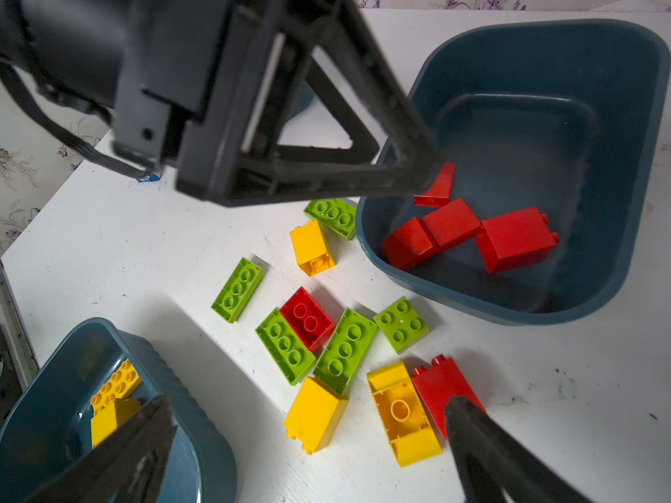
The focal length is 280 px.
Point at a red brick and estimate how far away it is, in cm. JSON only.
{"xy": [438, 382], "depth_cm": 19.5}
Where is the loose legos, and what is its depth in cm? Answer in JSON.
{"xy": [345, 344], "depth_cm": 25.0}
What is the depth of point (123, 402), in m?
0.30
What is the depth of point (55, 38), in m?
0.08
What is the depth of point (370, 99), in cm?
8.8
